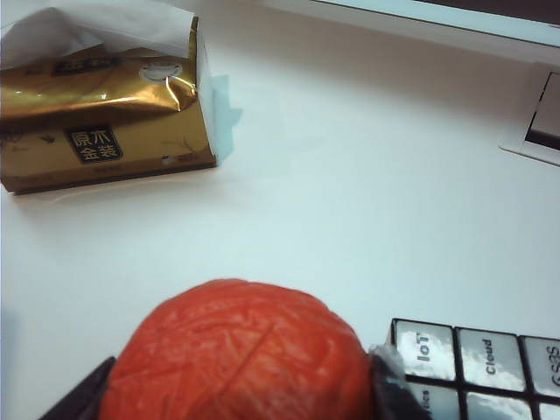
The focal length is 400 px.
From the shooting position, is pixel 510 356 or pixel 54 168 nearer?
pixel 510 356

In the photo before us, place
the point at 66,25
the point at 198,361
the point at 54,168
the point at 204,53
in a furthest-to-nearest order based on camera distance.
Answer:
the point at 204,53
the point at 54,168
the point at 66,25
the point at 198,361

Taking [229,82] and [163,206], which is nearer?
[163,206]

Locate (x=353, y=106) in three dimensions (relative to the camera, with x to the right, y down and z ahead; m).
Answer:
(0.052, -0.077, 0.300)

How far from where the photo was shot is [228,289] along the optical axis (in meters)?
0.103

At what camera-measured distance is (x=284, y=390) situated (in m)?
0.078

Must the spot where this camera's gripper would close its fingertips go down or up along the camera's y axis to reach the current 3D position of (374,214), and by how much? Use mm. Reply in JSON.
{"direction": "up", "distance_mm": 34}

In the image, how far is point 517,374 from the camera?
11.6cm

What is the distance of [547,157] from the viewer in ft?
0.822

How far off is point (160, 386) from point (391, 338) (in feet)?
0.244

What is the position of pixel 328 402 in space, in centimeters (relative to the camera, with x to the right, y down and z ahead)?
(0.9, 3.8, 7.9)

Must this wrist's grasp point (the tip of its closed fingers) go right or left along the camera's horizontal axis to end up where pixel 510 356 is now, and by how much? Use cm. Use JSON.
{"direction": "right", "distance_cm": 7.6}

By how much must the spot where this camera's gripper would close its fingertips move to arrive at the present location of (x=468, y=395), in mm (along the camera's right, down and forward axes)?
(61, 15, 17)

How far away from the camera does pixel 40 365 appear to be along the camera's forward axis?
18.6 centimetres

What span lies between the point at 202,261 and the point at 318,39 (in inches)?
9.90

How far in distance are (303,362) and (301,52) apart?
1.071ft

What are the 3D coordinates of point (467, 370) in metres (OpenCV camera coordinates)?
(0.053, 0.047, 0.117)

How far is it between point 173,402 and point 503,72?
0.340 m

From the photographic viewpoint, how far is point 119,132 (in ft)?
0.771

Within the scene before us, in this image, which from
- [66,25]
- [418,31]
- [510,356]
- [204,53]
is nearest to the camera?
[510,356]

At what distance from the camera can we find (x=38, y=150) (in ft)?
0.778

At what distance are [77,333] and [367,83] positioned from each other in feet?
0.863

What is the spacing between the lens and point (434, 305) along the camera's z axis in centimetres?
19.2

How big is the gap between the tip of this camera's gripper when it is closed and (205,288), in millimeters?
22

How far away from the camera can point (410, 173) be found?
25.1cm

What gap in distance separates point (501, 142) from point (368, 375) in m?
0.227

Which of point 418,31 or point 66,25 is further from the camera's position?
point 418,31
